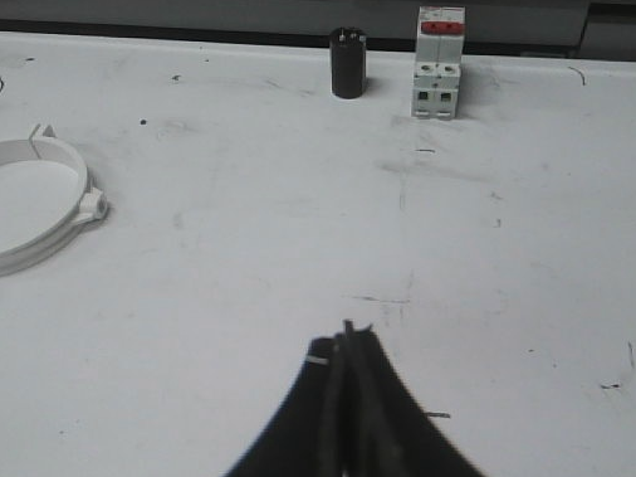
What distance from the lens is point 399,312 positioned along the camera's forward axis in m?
0.38

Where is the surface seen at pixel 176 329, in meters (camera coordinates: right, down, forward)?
(-0.085, 0.055, 0.381)

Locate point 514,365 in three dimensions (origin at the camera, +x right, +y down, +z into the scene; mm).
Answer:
(112, 72, 352)

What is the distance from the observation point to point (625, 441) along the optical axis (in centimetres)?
32.1

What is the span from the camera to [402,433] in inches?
3.13

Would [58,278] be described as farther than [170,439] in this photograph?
Yes

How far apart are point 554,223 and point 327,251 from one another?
0.16m

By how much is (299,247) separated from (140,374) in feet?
0.42

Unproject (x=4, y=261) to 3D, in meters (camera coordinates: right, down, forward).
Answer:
(-0.203, 0.014, 0.412)

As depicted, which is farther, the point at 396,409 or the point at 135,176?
the point at 135,176

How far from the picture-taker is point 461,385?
1.136 feet

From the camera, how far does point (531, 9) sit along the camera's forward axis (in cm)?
52.2

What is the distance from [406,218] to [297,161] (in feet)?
0.33

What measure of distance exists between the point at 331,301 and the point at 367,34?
291mm

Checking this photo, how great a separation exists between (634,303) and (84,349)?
0.33 m

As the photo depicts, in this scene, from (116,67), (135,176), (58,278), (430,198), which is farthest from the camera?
(116,67)

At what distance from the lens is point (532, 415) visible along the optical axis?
13.09 inches

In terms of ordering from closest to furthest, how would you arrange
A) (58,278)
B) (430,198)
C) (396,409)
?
(396,409) < (58,278) < (430,198)

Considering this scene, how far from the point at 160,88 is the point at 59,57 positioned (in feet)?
0.38

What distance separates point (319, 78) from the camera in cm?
54.2

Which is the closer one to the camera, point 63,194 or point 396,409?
point 396,409

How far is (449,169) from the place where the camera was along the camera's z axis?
461mm

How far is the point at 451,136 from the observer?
0.48 m
